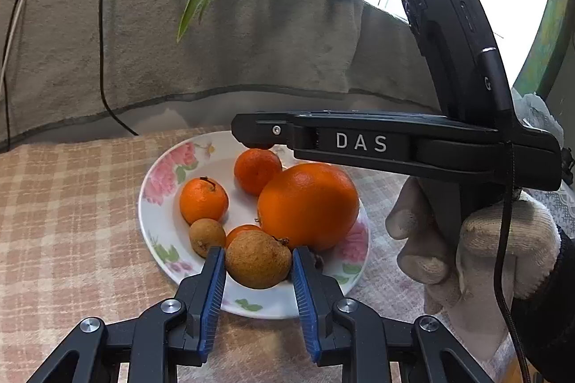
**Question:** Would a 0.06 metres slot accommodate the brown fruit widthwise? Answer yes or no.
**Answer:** yes

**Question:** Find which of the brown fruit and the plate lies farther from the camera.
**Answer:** plate

